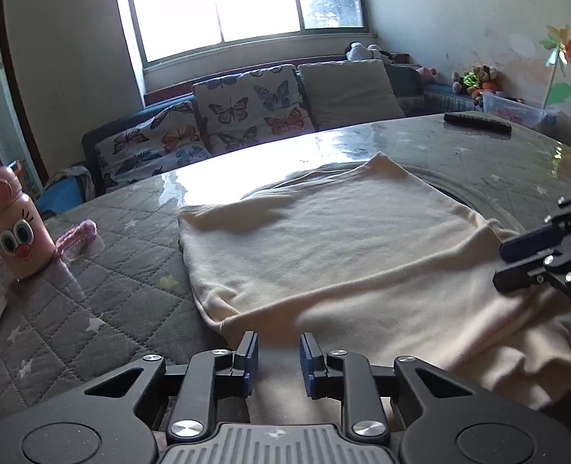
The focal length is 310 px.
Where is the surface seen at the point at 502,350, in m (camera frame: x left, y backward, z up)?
(-0.126, -0.137, -0.064)

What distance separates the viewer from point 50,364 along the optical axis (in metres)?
0.194

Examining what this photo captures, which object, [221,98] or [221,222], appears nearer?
[221,222]

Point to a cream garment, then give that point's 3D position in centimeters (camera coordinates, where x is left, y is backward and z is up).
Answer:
(335, 254), at (-4.3, -26.7, -1.9)

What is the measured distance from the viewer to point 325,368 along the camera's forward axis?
10.3 cm

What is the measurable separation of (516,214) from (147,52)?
2.764 m

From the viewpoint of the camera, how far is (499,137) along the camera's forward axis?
0.513 metres

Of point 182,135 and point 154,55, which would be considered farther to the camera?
point 154,55

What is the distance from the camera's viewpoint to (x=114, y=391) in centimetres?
6.9

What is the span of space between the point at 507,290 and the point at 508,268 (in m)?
0.017

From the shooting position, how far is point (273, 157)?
0.509 metres

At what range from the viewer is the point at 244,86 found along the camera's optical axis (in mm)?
1643

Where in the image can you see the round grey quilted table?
[109, 295]

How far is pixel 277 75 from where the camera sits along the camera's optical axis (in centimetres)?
166.8

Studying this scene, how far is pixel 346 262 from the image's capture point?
0.256 metres

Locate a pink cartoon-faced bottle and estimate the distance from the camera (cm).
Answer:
(14, 238), 28.7 cm

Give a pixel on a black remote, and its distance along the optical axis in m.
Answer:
(477,121), 0.574 m

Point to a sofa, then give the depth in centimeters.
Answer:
(242, 111), 167.4 centimeters

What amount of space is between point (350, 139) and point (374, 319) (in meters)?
0.431

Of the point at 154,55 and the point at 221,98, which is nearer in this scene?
the point at 221,98

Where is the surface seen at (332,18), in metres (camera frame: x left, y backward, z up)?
(-0.451, -2.441, 2.048)

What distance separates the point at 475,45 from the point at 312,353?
2324 millimetres
